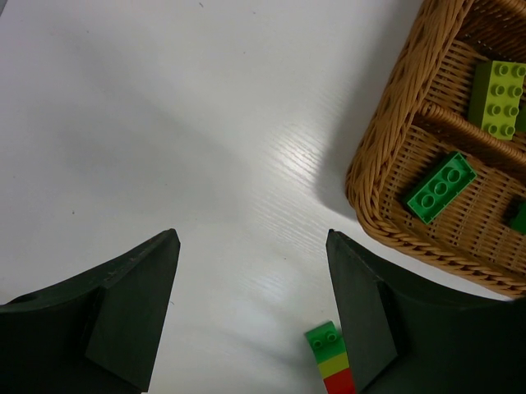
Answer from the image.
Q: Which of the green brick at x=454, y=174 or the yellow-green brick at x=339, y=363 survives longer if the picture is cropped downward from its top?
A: The yellow-green brick.
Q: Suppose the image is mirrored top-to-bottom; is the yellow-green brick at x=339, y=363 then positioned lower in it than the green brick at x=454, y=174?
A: No.
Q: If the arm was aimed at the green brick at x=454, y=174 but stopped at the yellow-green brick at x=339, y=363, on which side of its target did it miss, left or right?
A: Left.
